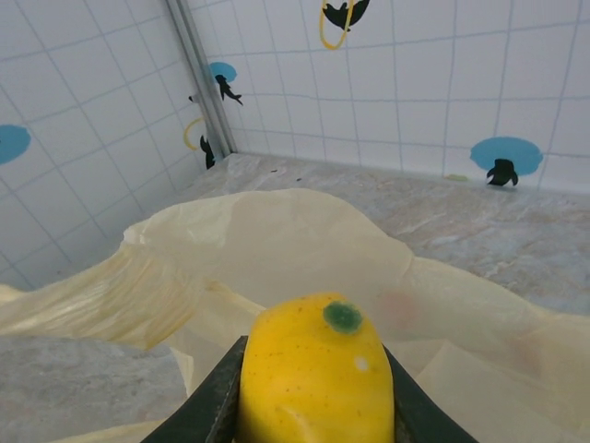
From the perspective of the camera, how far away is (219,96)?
2.543 ft

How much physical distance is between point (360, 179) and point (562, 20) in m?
0.313

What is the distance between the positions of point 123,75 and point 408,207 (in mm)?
542

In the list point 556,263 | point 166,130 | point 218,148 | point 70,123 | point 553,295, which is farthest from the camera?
point 218,148

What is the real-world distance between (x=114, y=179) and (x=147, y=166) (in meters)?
0.069

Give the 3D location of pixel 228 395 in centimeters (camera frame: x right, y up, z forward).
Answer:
(-1.3, -3.2, 6.6)

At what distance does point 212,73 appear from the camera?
2.453 ft

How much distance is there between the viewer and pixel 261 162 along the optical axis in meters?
0.726

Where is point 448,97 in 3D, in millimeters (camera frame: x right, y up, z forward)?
(210, 175, 502)

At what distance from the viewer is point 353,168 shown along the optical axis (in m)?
0.626

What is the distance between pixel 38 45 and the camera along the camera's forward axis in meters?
0.532

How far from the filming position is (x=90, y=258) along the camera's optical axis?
1.914 ft

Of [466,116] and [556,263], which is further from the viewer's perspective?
[466,116]

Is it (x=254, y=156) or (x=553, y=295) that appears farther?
(x=254, y=156)

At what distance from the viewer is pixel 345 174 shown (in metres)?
0.614

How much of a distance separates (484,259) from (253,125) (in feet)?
1.770

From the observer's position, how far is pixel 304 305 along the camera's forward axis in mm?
85
